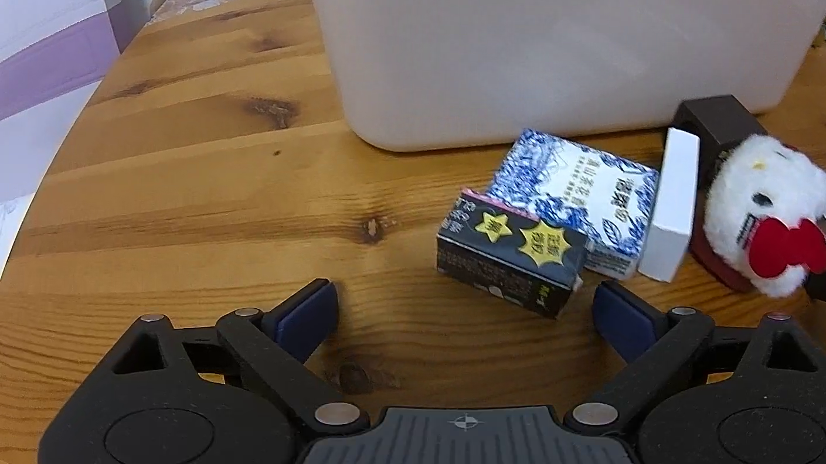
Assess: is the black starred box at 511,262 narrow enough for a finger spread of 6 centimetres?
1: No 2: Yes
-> 2
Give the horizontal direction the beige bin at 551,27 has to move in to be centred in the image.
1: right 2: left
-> 2
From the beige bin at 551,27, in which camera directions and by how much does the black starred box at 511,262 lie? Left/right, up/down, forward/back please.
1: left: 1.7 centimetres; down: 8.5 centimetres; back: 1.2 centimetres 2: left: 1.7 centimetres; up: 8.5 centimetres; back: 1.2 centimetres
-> 1
